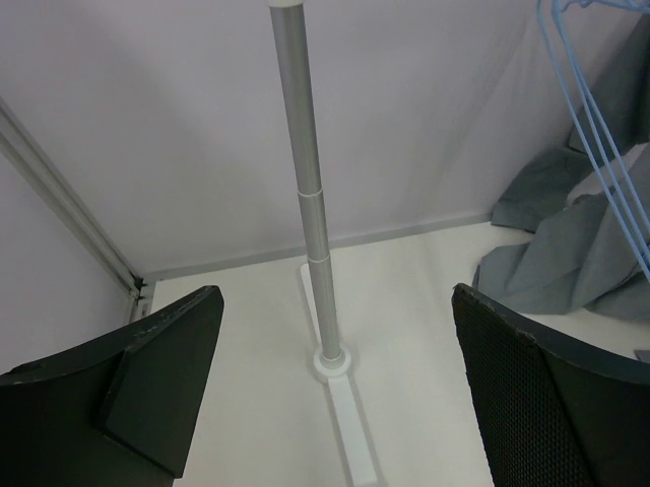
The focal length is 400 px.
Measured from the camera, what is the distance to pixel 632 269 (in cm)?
58.3

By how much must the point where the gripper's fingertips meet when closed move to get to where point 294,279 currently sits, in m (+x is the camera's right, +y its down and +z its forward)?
(-0.065, 0.043, 0.552)

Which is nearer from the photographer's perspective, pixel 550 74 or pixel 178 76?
pixel 178 76

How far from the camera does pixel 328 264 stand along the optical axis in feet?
1.326

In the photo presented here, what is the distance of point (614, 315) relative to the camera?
583 mm

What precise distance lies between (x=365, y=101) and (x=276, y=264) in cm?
32.6

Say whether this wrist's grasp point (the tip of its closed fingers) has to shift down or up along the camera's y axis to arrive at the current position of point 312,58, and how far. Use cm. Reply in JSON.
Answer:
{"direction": "up", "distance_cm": 26.2}

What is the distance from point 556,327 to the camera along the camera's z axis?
584 mm

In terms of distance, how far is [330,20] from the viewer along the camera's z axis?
484 millimetres

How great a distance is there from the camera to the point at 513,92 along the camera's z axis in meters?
0.589

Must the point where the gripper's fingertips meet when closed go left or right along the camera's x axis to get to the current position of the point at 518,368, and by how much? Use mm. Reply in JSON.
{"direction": "right", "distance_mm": 44}

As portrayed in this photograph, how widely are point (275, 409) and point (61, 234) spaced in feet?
1.357

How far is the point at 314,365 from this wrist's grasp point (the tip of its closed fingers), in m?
0.440

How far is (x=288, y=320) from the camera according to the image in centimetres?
64.6

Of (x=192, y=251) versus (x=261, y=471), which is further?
(x=192, y=251)

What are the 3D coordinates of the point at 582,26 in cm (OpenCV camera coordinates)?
(34.2, -29.5, 53.1)

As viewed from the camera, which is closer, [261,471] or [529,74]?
[261,471]

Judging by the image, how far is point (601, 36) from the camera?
0.544 meters

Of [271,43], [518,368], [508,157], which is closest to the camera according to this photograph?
[518,368]

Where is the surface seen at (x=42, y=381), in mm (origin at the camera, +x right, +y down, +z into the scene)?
(-45, 22, 62)

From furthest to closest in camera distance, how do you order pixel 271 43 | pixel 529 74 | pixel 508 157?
pixel 508 157, pixel 529 74, pixel 271 43

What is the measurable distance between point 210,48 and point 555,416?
0.531 m

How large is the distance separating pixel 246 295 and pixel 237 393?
0.565 feet

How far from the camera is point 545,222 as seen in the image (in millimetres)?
647

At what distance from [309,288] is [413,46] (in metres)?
0.389

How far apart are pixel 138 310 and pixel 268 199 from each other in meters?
0.317

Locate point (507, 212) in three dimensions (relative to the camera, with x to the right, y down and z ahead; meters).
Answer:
(0.326, -0.058, 0.726)
